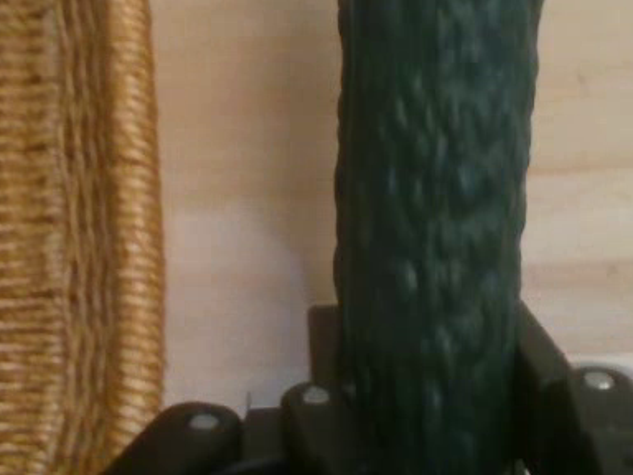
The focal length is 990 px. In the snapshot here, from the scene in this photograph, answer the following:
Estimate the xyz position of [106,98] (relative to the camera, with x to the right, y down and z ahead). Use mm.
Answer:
(-46, -31, 214)

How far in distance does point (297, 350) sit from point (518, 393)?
120 mm

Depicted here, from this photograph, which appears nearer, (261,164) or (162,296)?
(162,296)

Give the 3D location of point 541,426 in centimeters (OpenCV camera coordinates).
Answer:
(3.2, 2.7, 14.8)

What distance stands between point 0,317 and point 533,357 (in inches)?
6.84

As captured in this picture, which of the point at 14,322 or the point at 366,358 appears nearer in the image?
the point at 366,358

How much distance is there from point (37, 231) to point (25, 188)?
0.01m

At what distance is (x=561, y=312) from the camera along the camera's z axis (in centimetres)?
26.6

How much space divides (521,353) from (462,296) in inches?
0.58

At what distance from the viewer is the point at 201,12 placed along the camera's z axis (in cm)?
28.8

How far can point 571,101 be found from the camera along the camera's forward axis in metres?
0.27

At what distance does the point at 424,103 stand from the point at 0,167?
178mm

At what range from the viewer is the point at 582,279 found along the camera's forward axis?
26.7 cm

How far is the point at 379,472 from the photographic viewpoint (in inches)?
4.54

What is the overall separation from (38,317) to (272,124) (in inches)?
3.36

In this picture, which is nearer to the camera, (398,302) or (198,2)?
(398,302)

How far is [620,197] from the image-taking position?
10.57 inches

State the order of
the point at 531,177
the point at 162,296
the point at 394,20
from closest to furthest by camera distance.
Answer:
the point at 394,20 → the point at 162,296 → the point at 531,177

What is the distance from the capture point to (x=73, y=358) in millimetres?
272

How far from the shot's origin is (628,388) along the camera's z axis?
0.14m

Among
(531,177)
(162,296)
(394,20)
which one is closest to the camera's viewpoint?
(394,20)

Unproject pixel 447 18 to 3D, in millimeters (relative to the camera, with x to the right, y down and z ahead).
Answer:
(18, -31, 141)

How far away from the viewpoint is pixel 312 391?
0.14 m
